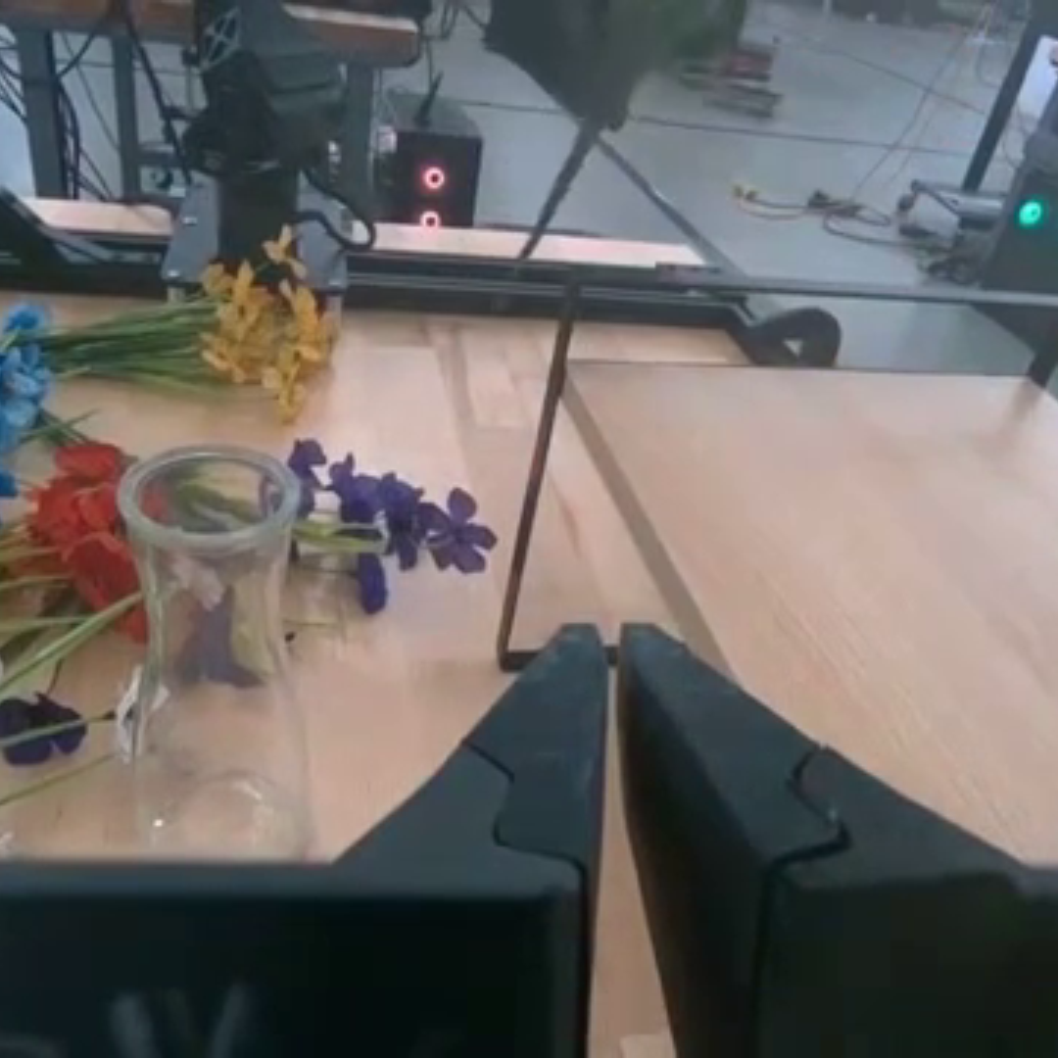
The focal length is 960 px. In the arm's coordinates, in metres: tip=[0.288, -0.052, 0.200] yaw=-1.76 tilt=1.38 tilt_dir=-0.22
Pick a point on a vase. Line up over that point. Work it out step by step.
Vase: pixel (210, 724)
Where the gripper would land: below the picture
Offset right in the picture ≈ -0.082 m
Offset up in the picture ≈ 0.123 m
Picture right, in the arm's axes = (cos(yaw), sin(yaw)) = (cos(-1.76), sin(-1.76)) = (-0.188, -0.982)
Picture up, in the arm's axes = (-sin(yaw), cos(yaw)) = (0.982, -0.188)
Move = offset right × picture right + offset up × picture up = -0.082 × (-0.188, -0.982) + 0.123 × (0.982, -0.188) = (0.136, 0.057) m
New position = tip + move = (0.288, -0.052) + (0.136, 0.057) = (0.424, 0.005) m
Distance to move = √(0.136² + 0.057²) = 0.147 m
Already lined up (within 0.02 m)? 0.147 ≥ 0.02, so no
